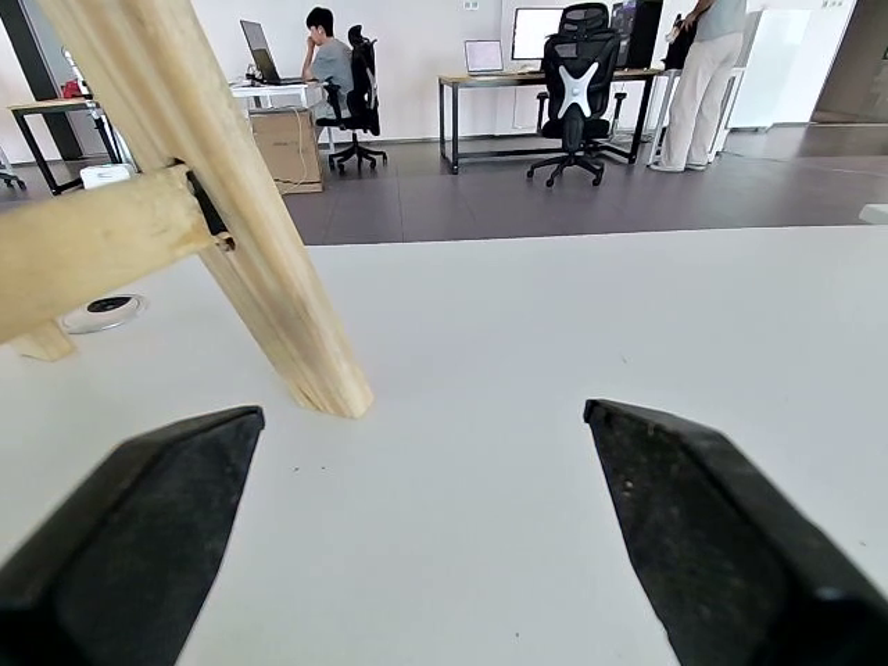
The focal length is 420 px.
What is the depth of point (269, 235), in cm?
16.8
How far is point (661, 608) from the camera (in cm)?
7.1
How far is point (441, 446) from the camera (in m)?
0.216
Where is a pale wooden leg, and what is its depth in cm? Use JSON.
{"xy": [47, 343], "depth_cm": 28.8}
